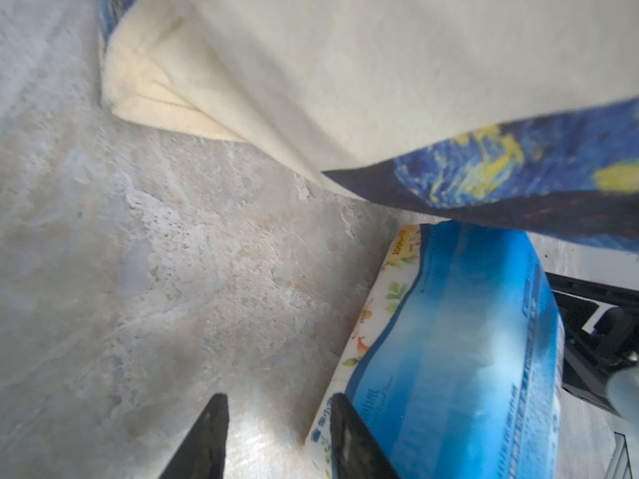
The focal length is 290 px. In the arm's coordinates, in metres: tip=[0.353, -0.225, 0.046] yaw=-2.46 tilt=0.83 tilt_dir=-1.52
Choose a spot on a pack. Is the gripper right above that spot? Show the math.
Pack: at (453, 359)
Spot straight below the gripper: (239, 380)
Gap right in the picture ≈ 0.060 m
Gap up in the picture ≈ 0.012 m
Picture right, in the arm's axes = (cos(yaw), sin(yaw)) = (cos(-2.46), sin(-2.46)) = (-0.777, -0.630)
Picture up, in the arm's axes = (-sin(yaw), cos(yaw)) = (0.630, -0.777)
Move = gap right × picture right + gap up × picture up = 0.060 × (-0.777, -0.630) + 0.012 × (0.630, -0.777) = (-0.039, -0.047) m
Target = tip + move = (0.353, -0.225) + (-0.039, -0.047) = (0.314, -0.272) m
Length of the move = √((-0.039)² + (-0.047)²) = 0.061 m
Lined up (within 0.02 m)? 0.061 ≥ 0.02, so no
